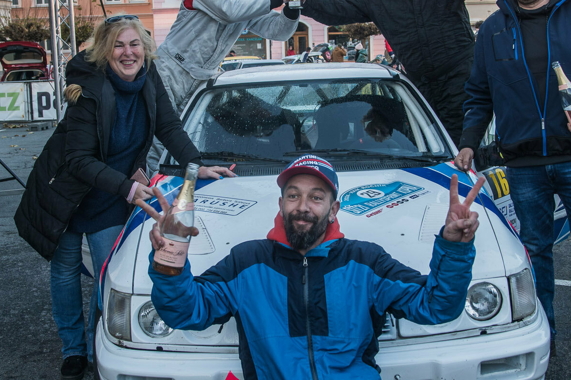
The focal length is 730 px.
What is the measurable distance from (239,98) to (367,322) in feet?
6.29

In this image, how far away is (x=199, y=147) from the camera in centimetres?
368

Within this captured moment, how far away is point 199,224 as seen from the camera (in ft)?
9.62

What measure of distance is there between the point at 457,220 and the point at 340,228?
0.84 meters

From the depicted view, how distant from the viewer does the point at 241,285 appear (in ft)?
7.57

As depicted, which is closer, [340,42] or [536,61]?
[536,61]

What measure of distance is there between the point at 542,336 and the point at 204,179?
1630 mm

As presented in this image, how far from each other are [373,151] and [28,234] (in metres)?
1.67

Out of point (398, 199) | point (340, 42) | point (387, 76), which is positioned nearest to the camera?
point (398, 199)

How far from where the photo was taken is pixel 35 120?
1345 cm

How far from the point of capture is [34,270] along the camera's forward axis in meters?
5.40

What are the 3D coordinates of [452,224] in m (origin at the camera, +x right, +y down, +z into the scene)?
(0.46, 0.09, 2.02)

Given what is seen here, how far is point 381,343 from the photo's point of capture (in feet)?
8.17

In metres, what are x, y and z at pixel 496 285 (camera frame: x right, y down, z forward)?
(0.74, 0.33, 2.58)

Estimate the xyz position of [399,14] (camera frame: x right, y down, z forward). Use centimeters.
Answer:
(65, -101, 418)

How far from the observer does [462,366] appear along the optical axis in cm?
243

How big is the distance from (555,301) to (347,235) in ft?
7.07

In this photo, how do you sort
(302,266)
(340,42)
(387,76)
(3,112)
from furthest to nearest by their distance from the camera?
(340,42) > (3,112) > (387,76) > (302,266)

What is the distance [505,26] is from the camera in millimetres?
3253

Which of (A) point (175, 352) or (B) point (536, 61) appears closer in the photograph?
(A) point (175, 352)

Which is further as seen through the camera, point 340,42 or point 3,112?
point 340,42

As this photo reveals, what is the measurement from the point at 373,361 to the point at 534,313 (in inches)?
27.9

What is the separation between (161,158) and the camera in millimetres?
3840
